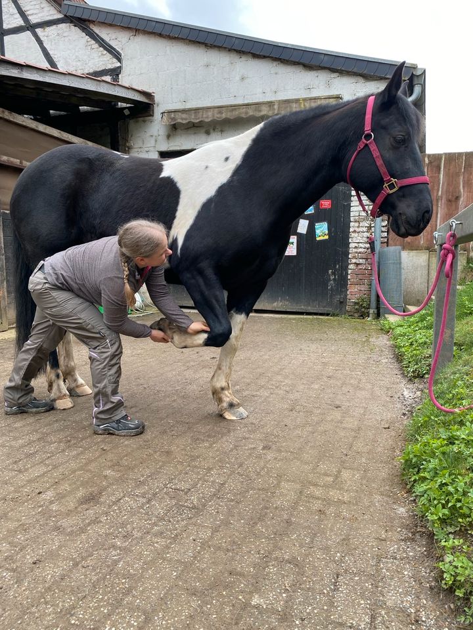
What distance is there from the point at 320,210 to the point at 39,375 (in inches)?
248

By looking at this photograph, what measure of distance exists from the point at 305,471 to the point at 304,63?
25.8 ft

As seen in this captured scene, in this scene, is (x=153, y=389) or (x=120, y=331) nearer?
(x=120, y=331)

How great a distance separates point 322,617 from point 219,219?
6.76ft

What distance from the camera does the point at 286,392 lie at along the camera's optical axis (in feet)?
12.5

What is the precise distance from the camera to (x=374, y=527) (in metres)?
1.85

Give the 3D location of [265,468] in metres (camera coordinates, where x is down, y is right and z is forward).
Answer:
(0.81, 0.15, 2.38)

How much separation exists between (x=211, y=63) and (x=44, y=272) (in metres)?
7.49

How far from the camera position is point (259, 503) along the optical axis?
2.03 metres

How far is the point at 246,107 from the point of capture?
8.16m

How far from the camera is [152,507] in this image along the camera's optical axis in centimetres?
198

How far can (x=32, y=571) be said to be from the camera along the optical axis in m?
1.57

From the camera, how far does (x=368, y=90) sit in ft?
25.3

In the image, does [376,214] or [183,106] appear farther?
[183,106]

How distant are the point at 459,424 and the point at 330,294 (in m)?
6.08

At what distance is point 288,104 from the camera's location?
7.91 metres

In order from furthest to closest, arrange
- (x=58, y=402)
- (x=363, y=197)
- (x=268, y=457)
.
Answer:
(x=363, y=197), (x=58, y=402), (x=268, y=457)

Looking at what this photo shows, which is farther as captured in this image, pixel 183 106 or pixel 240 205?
pixel 183 106

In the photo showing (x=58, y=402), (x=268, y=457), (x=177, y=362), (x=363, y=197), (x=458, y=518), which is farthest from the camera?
(x=363, y=197)

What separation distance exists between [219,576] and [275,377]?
109 inches

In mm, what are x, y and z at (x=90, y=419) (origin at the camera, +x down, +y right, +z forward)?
(720, -1000, 3090)

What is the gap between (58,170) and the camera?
3086mm

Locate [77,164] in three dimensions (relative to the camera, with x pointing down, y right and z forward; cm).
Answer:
(-104, -110, 311)
